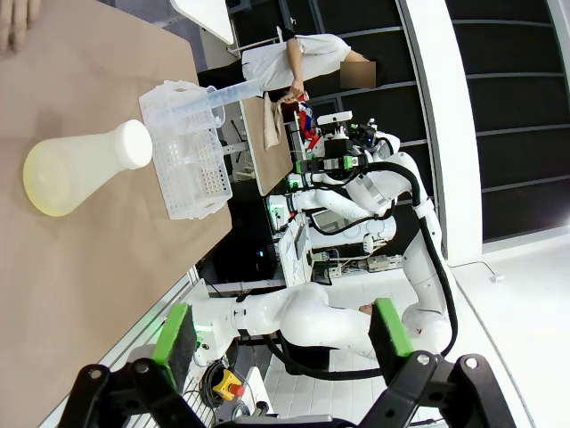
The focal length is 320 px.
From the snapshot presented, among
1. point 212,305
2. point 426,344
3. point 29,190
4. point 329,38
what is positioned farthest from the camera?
point 329,38

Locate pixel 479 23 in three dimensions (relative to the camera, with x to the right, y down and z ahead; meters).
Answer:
(2.870, -2.873, 3.485)

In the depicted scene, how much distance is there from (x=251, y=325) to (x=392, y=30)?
4804 mm

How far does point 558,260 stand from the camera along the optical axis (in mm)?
3347

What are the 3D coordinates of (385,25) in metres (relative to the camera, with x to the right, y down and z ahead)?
(1.524, -2.925, 4.099)

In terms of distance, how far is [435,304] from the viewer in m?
0.723

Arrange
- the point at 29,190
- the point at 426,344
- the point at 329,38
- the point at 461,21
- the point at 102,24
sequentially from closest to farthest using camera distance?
the point at 29,190, the point at 102,24, the point at 426,344, the point at 329,38, the point at 461,21

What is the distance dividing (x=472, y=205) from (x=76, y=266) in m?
4.866

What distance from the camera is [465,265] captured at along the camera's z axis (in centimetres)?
422.3

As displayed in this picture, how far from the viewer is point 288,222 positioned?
1.999 meters

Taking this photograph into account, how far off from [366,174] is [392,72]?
4277 mm

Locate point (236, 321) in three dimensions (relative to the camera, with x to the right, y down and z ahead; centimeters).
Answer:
(-12.6, 26.8, 81.4)

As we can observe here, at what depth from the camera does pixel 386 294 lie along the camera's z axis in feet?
13.821

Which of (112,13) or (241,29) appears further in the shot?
(241,29)

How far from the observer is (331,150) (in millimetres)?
680

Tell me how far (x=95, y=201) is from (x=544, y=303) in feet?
13.757

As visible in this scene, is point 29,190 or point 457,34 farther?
point 457,34

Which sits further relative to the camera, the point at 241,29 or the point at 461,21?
the point at 241,29

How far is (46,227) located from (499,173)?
5.136m

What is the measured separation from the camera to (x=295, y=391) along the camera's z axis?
2880 mm

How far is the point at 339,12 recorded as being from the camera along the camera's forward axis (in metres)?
4.171

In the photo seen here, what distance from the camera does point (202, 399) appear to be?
849 mm

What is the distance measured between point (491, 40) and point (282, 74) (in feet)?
12.566
